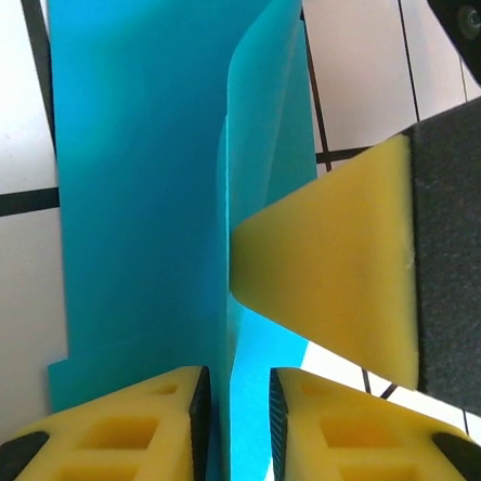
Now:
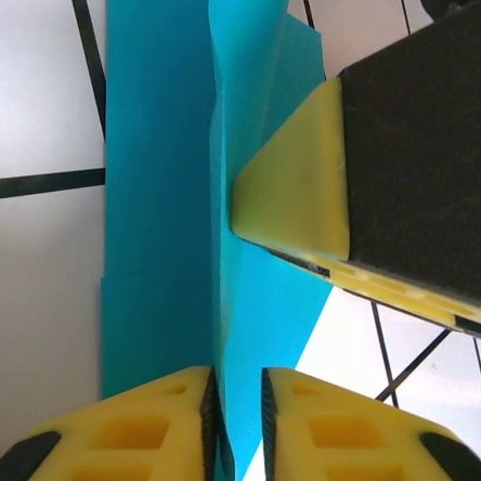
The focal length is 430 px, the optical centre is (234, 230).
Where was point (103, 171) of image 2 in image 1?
[56, 192]
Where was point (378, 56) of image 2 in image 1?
moved
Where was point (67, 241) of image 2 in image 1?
[4, 279]
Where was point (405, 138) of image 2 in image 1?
moved
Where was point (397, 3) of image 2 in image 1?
out of view
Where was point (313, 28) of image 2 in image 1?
[302, 21]
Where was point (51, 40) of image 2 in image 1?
out of view
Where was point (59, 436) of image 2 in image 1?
on the gripper
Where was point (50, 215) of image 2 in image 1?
out of view
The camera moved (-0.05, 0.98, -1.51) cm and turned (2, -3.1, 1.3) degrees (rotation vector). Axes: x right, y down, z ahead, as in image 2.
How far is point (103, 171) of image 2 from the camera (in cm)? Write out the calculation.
Same point in image 1: (56, 192)
Lens distortion: small
Without the rotation = (56, 192) rotated by (-2, 3.1, -1.3) degrees = (82, 211)
Shift in y = 211 - 171 = 40 px
Pixels from centre = 211 - 230 = -19 px
Depth = (focal length * move down - pixels from centre * move ahead) / shift = (430 * 0.98 - (-19) * (-1.51)) / 40 = (421.4 - 28.69) / 40 = 392.71 / 40 = 9.8 cm
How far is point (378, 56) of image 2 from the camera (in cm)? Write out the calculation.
Same point in image 1: it moved, so can't triangulate
Estimated depth ~ 7.1 cm
